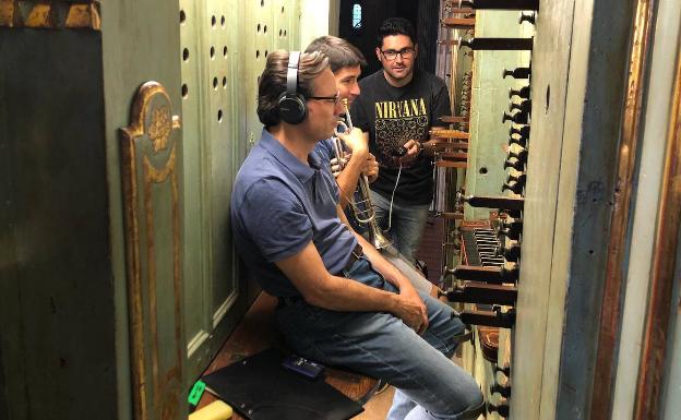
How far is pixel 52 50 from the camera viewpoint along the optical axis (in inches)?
35.2

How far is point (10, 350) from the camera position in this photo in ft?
3.32

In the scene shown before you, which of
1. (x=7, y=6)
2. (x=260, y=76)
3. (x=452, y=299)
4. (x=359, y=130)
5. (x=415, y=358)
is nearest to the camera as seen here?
(x=7, y=6)

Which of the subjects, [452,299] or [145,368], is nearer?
[145,368]

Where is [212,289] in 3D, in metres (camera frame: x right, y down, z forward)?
(-0.45, 0.28, 2.40)

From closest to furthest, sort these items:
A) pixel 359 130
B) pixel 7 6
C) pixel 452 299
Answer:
pixel 7 6
pixel 452 299
pixel 359 130

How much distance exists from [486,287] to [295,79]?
1.28 metres

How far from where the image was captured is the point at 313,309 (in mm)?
2283

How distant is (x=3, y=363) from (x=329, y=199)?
5.07ft

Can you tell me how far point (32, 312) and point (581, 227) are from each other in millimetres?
778

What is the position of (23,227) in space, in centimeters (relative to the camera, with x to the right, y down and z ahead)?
(-45, 2, 96)

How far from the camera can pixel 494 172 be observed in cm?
282

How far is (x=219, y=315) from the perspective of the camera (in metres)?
2.49

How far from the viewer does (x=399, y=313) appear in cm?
238

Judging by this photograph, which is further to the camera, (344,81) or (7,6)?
(344,81)

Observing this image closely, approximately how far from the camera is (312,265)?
2143mm

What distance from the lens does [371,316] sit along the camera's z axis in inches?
89.1

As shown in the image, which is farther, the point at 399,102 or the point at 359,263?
the point at 399,102

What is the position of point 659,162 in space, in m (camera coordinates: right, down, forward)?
(0.27, -0.04, 0.57)

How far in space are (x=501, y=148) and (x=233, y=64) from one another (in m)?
1.14

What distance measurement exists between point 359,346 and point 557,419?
5.10 feet

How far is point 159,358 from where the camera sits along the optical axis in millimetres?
1120

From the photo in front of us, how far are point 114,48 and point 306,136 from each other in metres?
1.47
